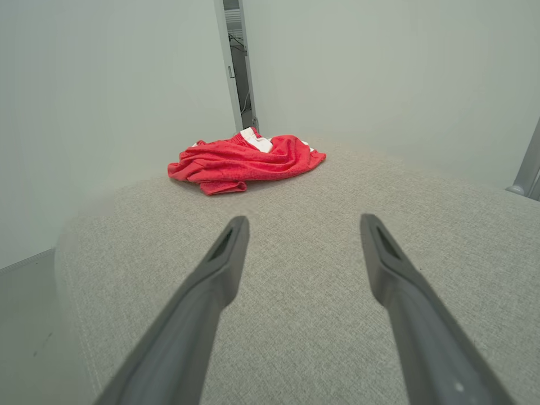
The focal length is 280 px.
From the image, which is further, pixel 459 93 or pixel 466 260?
pixel 459 93

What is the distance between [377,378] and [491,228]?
211mm

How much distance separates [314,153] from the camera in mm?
473

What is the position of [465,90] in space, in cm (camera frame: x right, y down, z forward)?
(44.6, -25.6, 59.0)

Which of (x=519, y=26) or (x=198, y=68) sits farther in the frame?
(x=198, y=68)

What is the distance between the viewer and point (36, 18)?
0.631 meters

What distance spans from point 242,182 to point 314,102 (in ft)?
2.289

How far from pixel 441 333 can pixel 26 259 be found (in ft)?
3.491

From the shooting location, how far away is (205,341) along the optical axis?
0.069 metres

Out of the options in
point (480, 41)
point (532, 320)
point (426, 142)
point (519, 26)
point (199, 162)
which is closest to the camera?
point (532, 320)

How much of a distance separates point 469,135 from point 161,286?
0.713m

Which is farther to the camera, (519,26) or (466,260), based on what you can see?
(519,26)

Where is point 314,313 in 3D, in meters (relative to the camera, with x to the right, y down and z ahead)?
(0.036, 0.089, 0.221)

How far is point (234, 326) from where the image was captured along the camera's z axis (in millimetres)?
227

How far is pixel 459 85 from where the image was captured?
59.5cm

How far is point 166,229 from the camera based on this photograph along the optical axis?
1.155ft

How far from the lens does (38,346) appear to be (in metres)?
0.682

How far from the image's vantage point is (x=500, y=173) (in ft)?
1.946

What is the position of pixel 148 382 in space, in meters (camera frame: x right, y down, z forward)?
(-0.023, 0.034, 0.054)

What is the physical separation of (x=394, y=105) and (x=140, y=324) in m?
0.769

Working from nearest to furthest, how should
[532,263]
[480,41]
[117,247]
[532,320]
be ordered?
[532,320], [532,263], [117,247], [480,41]

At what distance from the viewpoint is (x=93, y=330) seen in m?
0.267

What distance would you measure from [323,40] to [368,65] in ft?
0.592
